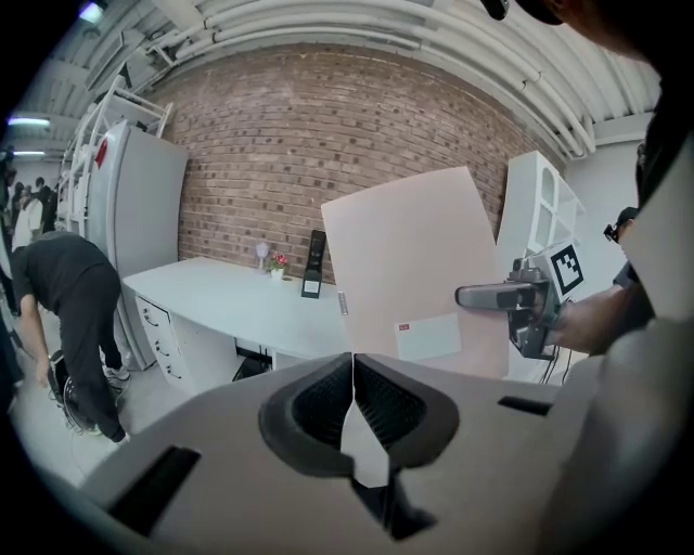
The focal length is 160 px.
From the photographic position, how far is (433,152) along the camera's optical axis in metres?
0.807

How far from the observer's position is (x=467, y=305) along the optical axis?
0.590 feet

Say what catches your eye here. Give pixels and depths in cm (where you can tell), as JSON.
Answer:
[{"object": "black mesh file holder", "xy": [315, 267]}, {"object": "pale pink folder", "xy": [416, 271], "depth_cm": 21.0}]

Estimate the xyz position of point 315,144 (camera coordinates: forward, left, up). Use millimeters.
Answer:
(797, 198, 765)

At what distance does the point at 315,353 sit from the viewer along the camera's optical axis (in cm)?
44.9

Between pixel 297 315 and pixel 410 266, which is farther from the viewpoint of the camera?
pixel 297 315

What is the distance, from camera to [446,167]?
83.0 centimetres

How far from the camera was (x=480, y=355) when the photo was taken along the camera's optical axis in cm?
17.9

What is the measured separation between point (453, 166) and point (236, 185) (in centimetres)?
138.6

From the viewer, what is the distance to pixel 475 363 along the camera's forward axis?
0.180 metres

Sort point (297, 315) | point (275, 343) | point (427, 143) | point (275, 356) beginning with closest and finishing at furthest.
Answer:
point (275, 343) → point (275, 356) → point (297, 315) → point (427, 143)

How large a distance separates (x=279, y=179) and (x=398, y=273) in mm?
974

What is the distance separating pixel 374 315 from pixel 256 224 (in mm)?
991

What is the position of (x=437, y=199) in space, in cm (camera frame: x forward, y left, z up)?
(20.0, -12.3, 10.5)

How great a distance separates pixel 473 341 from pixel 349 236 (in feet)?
0.769

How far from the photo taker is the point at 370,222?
0.233m

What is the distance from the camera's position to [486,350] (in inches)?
6.96

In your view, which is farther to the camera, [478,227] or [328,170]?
[328,170]
